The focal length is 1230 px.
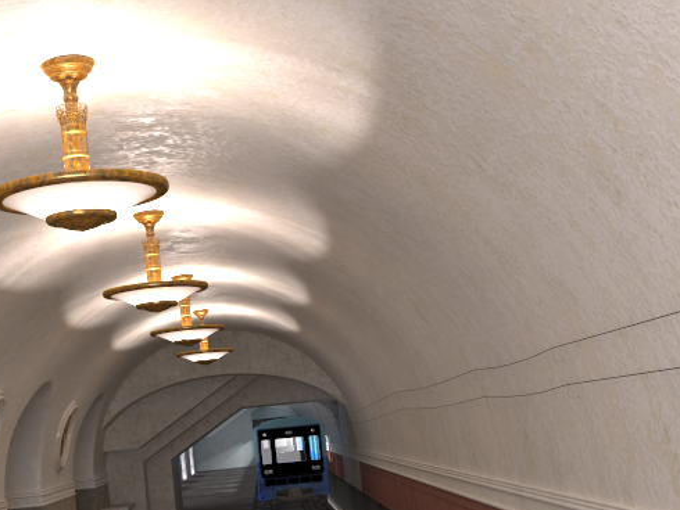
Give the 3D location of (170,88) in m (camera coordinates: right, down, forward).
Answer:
(-1.04, -1.02, 7.54)

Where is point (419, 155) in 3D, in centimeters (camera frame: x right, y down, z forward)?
(44, -55, 712)

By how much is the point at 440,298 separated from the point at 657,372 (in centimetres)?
409

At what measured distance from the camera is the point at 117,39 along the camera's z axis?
260 inches

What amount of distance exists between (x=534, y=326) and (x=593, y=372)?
2.77 ft

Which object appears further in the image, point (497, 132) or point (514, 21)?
point (497, 132)

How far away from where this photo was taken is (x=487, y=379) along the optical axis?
394 inches

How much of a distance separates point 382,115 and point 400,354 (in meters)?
7.51

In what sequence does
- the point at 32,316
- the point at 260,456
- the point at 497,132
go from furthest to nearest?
the point at 260,456
the point at 32,316
the point at 497,132

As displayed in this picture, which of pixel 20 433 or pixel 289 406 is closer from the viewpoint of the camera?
pixel 20 433

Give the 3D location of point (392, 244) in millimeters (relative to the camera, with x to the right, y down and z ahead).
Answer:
(402, -77, 9827)

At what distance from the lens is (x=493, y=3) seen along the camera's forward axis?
472 centimetres

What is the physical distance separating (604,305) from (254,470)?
50.7 m

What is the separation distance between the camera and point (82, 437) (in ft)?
81.3

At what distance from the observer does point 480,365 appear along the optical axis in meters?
10.0

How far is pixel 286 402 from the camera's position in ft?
92.6

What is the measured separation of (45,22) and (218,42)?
0.91 m

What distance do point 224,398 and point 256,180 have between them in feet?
58.7

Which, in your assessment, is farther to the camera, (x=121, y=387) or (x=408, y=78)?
(x=121, y=387)

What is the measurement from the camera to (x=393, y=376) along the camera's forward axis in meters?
15.9

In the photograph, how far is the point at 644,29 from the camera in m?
4.11

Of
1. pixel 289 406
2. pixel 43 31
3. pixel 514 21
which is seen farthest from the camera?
pixel 289 406

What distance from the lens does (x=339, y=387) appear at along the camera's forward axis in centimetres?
2532
